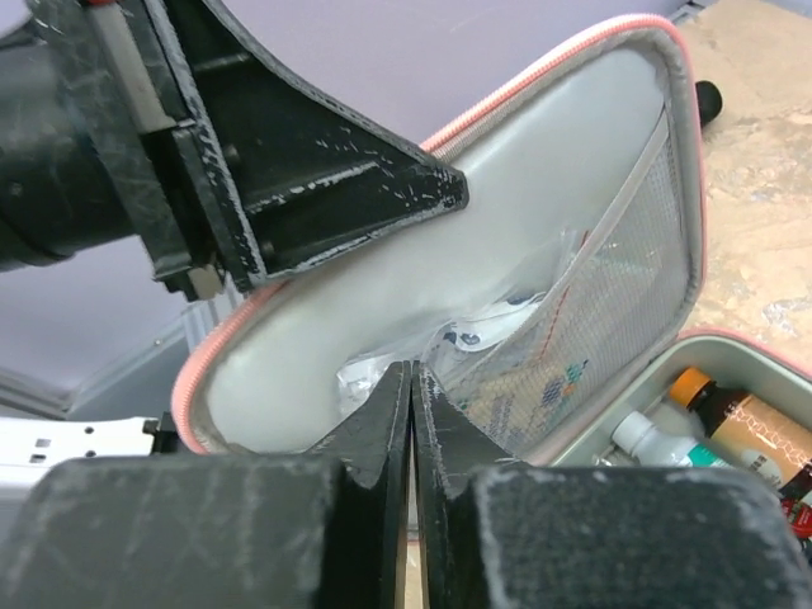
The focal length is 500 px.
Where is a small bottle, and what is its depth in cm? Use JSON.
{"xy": [774, 447], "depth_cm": 31.5}
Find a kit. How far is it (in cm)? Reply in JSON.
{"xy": [546, 298], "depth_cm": 21.7}
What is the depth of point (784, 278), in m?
0.409
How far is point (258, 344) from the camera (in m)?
0.181
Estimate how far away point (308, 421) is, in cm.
20.6
